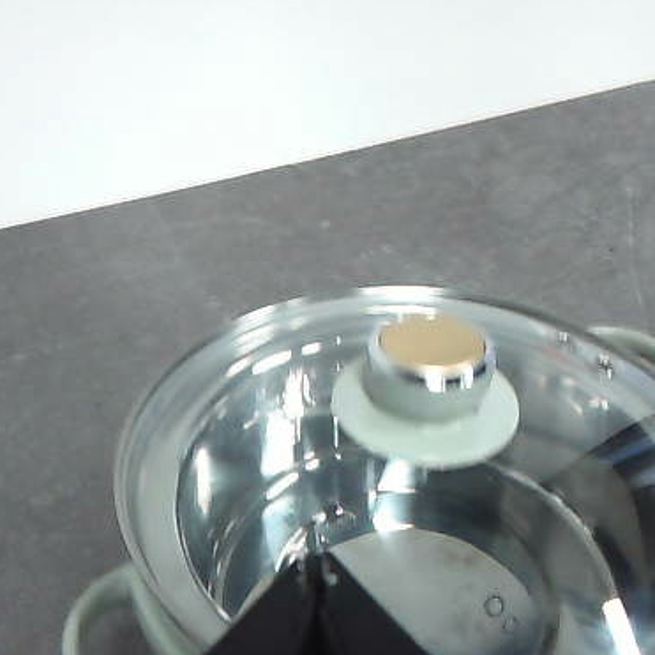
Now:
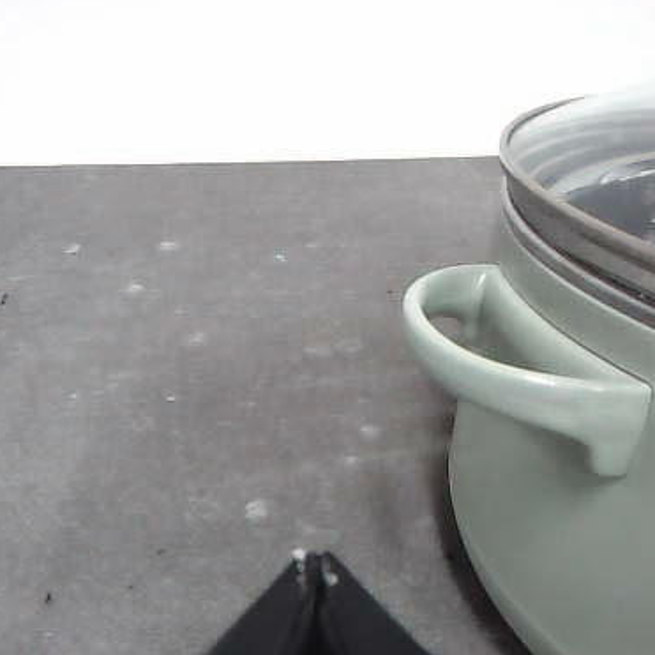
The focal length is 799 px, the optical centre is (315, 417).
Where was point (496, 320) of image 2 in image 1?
[137, 618]
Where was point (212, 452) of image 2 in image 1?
out of view
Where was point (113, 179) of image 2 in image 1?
out of view
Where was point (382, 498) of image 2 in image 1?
out of view
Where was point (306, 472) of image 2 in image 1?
[48, 649]
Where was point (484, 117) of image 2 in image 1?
[159, 157]
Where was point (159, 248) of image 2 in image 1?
out of view
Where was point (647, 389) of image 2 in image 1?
out of view
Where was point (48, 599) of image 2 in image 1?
out of view
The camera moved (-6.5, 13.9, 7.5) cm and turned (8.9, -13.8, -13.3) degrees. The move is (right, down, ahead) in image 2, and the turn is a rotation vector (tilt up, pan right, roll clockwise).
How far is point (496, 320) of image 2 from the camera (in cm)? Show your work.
In image 1: (137, 618)
Lens distortion: small
With the camera's turn undone = (137, 618) rotated by (-8.9, 13.8, 13.3) degrees = (271, 721)
Shift in y = 721 - 320 = 401 px
Pixels from centre = 721 - 417 = 304 px
Depth = (focal length * move down - pixels from centre * move ahead) / shift = (799 * 13.9 - 304 * 7.5) / 401 = (11106.1 - 2280) / 401 = 8826.1 / 401 = 22.0 cm
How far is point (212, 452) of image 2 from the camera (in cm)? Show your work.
In image 1: out of view, so can't triangulate
Depth by eye: about 35.9 cm
